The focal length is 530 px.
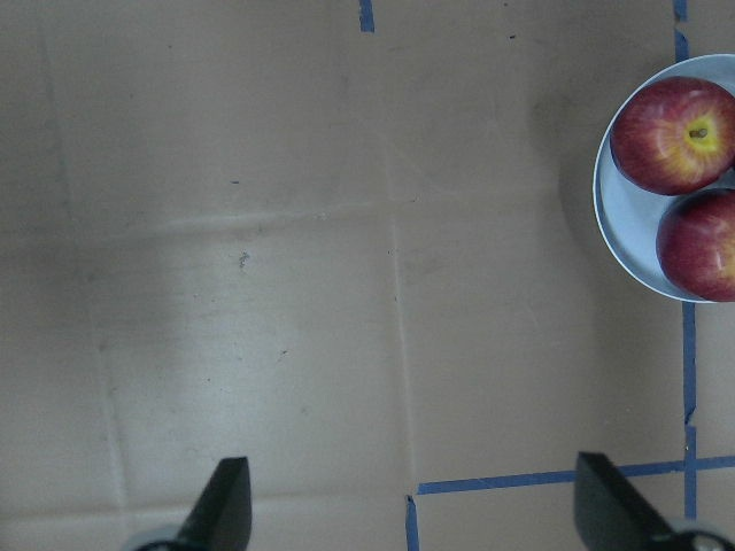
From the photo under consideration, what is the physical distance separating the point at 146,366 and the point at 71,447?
9.8 centimetres

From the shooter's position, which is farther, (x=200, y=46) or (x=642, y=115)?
(x=200, y=46)

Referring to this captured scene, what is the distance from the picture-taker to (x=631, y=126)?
1.161 ft

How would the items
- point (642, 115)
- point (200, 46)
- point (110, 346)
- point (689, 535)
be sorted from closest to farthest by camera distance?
point (689, 535) < point (642, 115) < point (200, 46) < point (110, 346)

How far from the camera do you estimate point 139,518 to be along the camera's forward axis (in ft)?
1.50

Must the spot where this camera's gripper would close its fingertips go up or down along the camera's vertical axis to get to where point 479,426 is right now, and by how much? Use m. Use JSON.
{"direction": "down", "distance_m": 0.066}

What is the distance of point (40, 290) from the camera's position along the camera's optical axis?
1.414 ft

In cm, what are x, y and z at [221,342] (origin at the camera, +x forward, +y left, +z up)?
(43.5, 12.1, -5.3)

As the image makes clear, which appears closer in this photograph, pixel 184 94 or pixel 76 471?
pixel 184 94

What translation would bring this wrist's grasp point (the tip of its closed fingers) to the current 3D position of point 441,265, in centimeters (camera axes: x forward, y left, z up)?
(26.4, -4.6, 6.7)

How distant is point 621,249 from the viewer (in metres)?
0.41

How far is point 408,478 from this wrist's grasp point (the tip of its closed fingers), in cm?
31.1

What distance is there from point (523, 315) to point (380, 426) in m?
0.15

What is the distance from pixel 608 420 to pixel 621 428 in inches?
0.54

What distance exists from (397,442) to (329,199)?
8.22 inches

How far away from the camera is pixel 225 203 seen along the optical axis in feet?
1.38

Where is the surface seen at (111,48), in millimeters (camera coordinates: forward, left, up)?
(404, 195, 174)

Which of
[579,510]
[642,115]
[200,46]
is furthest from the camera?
[200,46]

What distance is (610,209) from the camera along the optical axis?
1.336ft

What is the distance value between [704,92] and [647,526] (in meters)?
0.32

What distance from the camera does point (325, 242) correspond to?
42.3 centimetres

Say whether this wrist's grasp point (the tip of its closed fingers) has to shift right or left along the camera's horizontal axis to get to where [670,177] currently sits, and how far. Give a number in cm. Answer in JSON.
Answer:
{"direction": "right", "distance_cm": 18.5}

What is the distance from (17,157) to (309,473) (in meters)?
0.34

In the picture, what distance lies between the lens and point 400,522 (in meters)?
0.46

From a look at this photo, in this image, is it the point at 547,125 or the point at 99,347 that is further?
the point at 99,347

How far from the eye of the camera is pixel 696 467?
1.461 feet

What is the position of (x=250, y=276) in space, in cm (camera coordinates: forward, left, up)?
(42.8, 9.5, 0.1)
